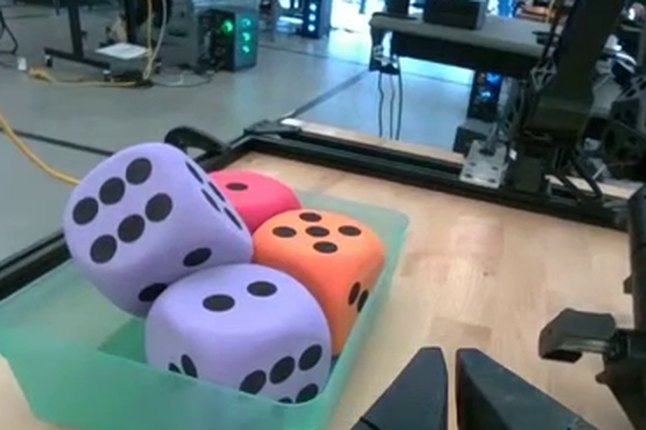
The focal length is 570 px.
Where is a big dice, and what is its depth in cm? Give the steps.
Pixel: (315, 243)
Opposite edges: (286, 213), (363, 304)
Size in pixels = √((363 - 286)² + (304 - 213)²) = 119 px
True size ≈ 8.7 cm
Distance = focal length × true size / size in pixels = 570 × 8.7 / 119 = 41.7 cm
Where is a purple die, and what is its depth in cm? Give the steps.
Pixel: (153, 224)
Opposite edges: (114, 154), (178, 278)
Size in pixels = √((178 - 114)² + (278 - 154)²) = 140 px
True size ≈ 8.1 cm
Distance = focal length × true size / size in pixels = 570 × 8.1 / 140 = 33.0 cm
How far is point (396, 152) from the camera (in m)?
0.783
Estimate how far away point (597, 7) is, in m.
0.531
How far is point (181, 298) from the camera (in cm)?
30.7
